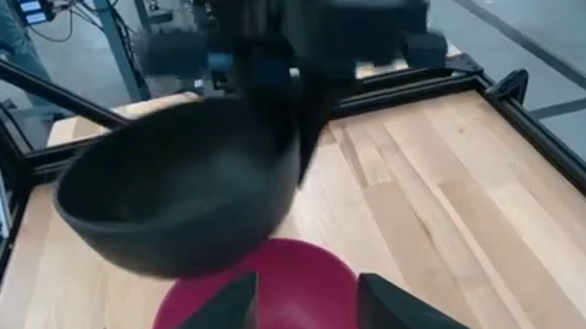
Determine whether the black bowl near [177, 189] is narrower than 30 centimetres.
yes
